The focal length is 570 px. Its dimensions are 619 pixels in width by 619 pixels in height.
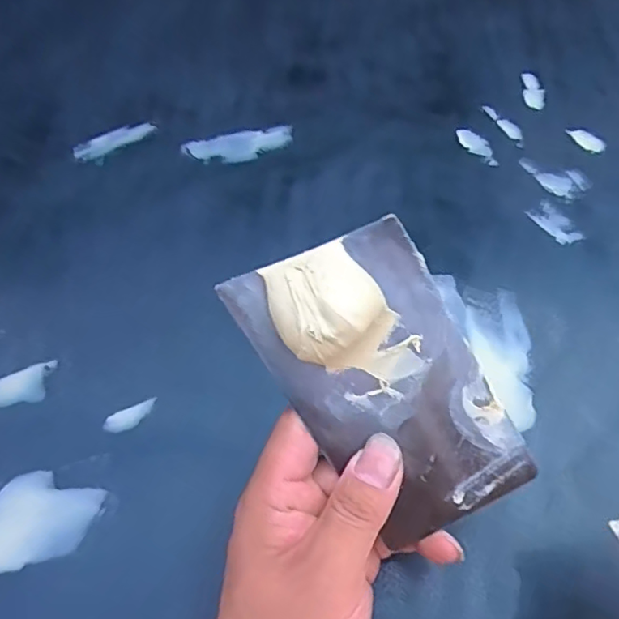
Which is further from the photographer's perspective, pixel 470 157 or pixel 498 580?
pixel 470 157

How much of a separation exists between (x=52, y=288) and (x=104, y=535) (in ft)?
0.535

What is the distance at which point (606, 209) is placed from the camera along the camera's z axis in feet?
1.275

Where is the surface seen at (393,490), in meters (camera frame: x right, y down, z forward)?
(0.033, 0.072, 0.226)

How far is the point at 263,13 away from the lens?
51.5 centimetres

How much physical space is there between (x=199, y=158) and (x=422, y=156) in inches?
6.43

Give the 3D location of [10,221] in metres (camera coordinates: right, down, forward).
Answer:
(-0.203, -0.060, 0.387)

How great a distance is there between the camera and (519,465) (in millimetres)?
239

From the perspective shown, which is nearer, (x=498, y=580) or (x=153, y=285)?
(x=498, y=580)

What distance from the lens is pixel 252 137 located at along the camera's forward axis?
1.395ft

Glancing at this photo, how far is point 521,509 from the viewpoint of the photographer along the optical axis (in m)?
0.293

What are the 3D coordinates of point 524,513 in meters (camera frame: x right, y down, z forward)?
(0.111, 0.105, 0.292)

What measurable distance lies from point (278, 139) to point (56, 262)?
0.590ft

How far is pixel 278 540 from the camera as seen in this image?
217 millimetres

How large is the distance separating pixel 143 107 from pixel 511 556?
0.409m

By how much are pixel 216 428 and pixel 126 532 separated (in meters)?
0.071

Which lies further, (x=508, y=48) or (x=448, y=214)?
(x=508, y=48)

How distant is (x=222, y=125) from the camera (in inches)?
17.28

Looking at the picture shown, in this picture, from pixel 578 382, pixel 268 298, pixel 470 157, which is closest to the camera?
pixel 268 298

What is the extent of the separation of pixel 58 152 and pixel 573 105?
0.391 m

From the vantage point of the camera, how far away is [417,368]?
0.746 feet

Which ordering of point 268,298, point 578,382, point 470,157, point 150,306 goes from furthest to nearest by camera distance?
point 470,157, point 150,306, point 578,382, point 268,298

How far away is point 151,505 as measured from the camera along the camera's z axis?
1.004 feet
